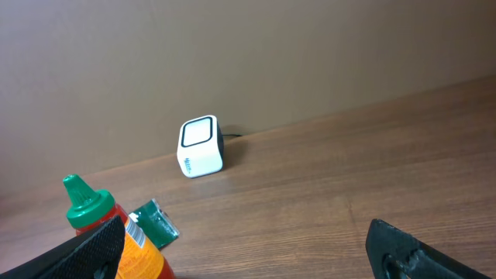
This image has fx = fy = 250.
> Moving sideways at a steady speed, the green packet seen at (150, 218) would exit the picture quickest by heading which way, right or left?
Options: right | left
left
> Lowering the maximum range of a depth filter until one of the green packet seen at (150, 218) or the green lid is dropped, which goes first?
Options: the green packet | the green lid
the green packet
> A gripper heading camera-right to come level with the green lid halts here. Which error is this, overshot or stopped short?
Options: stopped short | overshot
overshot
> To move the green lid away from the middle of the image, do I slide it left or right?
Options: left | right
left
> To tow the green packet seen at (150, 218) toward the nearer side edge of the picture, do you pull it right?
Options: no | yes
no
